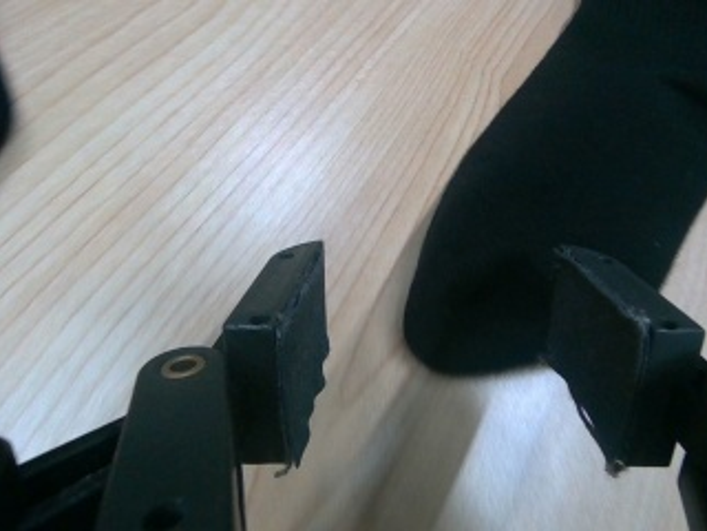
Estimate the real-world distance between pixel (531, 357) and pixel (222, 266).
87 millimeters

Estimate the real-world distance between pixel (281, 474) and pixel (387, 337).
42 millimeters

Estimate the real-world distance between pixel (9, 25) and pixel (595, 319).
194 millimeters

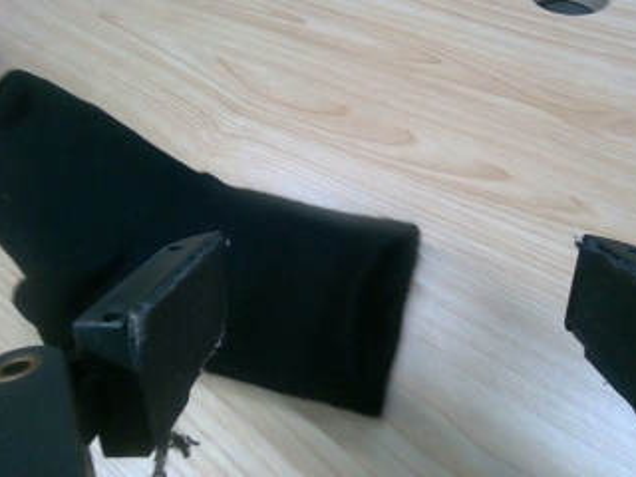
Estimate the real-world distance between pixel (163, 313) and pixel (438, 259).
131 millimeters

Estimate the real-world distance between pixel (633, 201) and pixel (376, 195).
116 millimeters

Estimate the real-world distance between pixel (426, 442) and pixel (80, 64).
303 millimeters

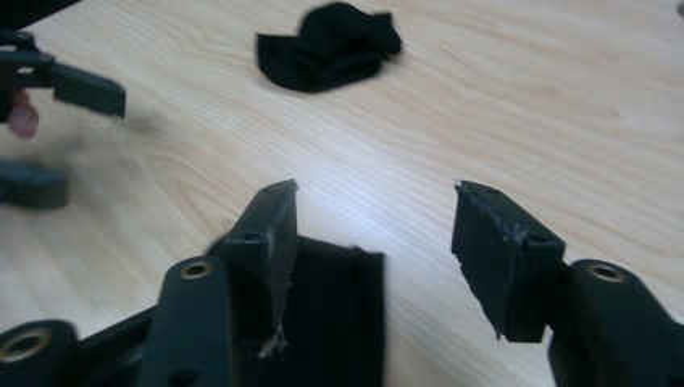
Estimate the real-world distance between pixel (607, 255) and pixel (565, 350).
158 millimeters

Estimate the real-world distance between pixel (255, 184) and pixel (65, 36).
302 millimeters

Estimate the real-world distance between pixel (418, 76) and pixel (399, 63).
22 millimeters

